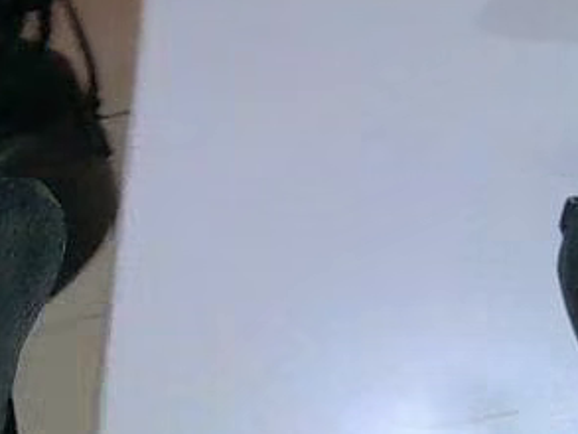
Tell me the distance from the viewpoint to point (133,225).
0.391 m

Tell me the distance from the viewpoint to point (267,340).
0.314 m

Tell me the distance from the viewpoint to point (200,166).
0.422 m

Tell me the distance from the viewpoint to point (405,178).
0.378 m

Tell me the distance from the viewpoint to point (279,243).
0.359 m

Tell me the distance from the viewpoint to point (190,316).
0.332 m

